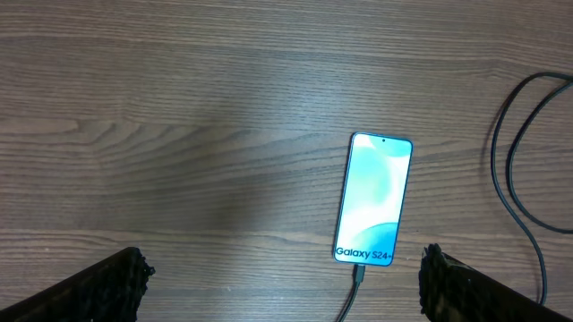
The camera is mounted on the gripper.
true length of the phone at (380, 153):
6.2 in.
